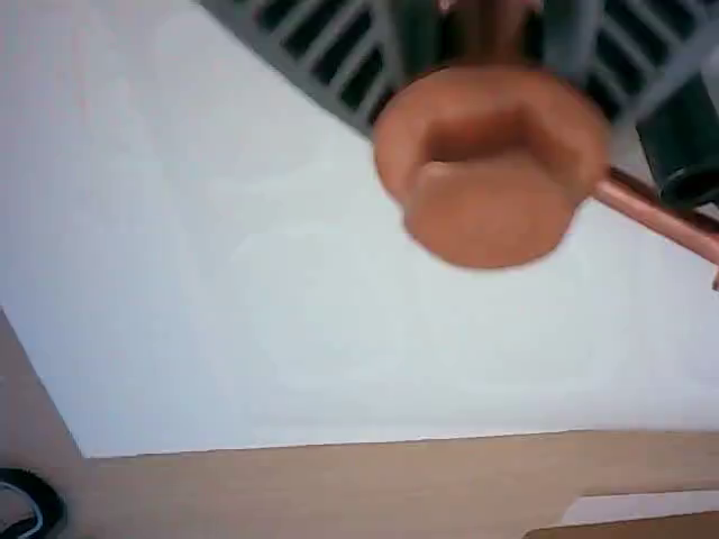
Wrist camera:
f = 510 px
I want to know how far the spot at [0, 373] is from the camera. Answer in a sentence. The spot at [0, 373] is at a depth of 210 mm.
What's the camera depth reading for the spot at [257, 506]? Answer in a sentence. The spot at [257, 506] appears at a camera distance of 219 mm.
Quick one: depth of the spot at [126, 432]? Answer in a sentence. Along the camera's viewing axis, the spot at [126, 432] is 214 mm out.
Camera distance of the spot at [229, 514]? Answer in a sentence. The distance between the lens and the spot at [229, 514] is 218 mm.
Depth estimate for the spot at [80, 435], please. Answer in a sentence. The camera sees the spot at [80, 435] at a depth of 213 mm.
